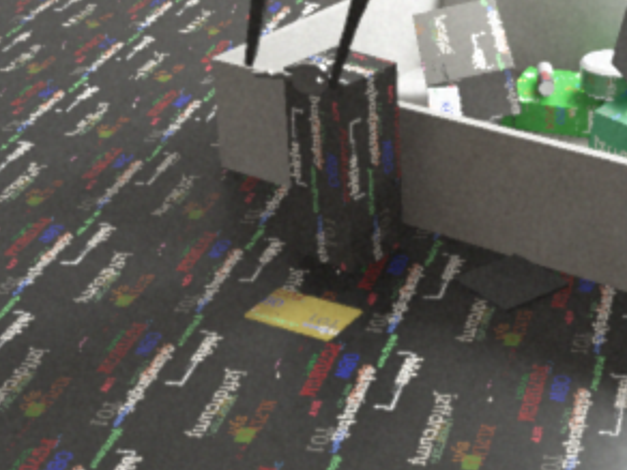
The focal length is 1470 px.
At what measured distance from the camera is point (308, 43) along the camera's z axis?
158.1cm

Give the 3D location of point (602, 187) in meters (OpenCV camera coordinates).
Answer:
(0.244, -0.040, 1.233)

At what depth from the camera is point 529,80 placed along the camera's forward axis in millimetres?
1611

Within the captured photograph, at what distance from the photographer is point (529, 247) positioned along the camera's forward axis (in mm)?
1311

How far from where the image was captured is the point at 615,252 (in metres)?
1.25

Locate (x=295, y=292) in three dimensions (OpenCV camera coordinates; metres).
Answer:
(-0.016, 0.050, 1.289)

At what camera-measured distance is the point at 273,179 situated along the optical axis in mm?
1493

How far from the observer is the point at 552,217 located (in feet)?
4.20

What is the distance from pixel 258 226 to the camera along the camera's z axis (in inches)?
55.49

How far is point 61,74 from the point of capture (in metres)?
1.81

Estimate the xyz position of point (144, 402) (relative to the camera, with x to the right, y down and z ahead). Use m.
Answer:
(-0.129, 0.129, 1.152)

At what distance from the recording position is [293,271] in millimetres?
1326

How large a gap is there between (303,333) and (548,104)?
1.530 ft
